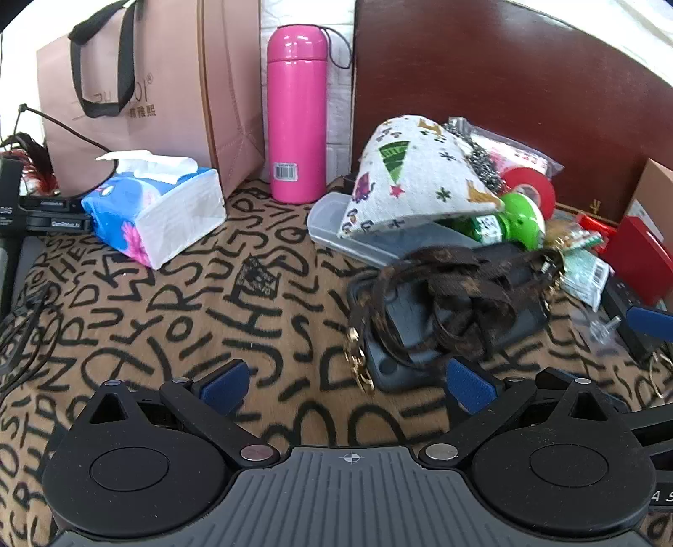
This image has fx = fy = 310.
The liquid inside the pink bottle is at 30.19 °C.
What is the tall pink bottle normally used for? It is normally used to carry drinks, often keeping them hot or cold.
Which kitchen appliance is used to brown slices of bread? A toaster
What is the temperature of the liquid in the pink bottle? The liquid in the pink bottle is at 30.19 °C.
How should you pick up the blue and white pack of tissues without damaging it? Grip it gently by its sides, because the soft pack crushes easily.
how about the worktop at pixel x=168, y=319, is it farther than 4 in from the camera Yes
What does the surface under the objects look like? It is covered in a brown cloth printed with black letters.
